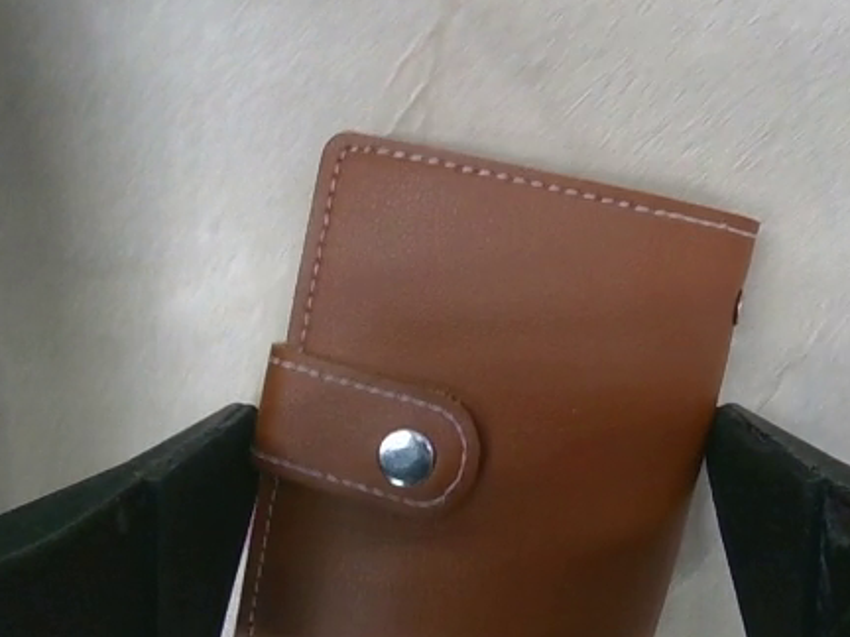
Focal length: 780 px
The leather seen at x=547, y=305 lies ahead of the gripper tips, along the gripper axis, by 0.6 cm.
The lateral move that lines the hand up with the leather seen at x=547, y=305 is 1.1 cm right.
